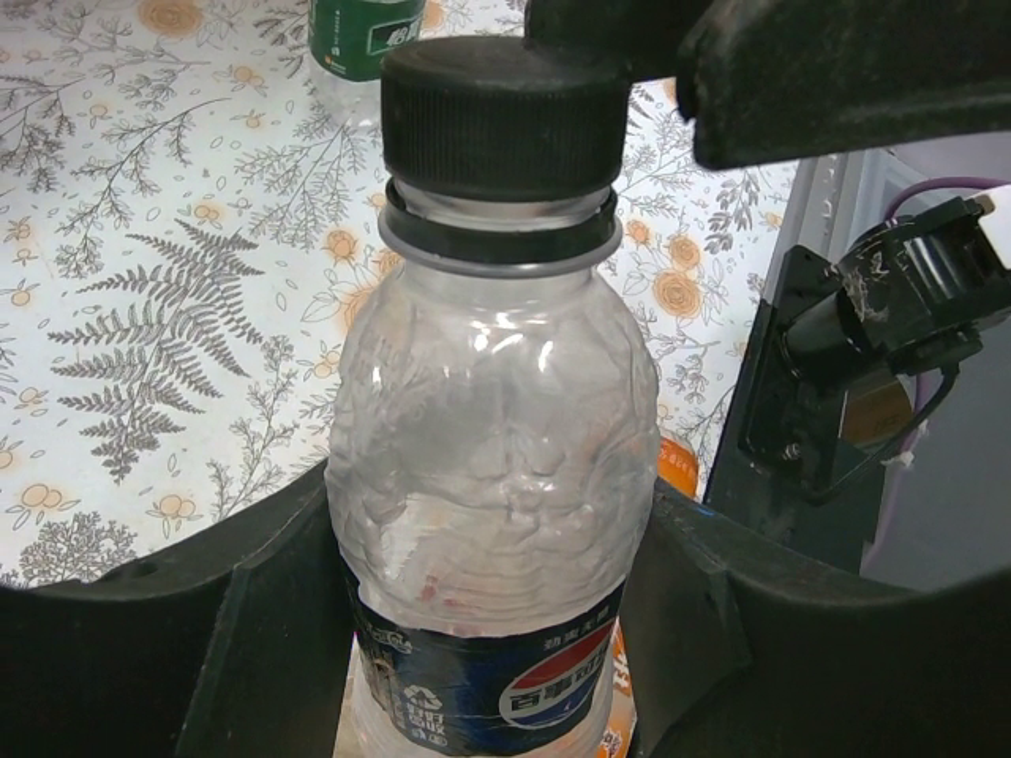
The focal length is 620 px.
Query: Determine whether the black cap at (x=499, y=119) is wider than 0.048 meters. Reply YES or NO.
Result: NO
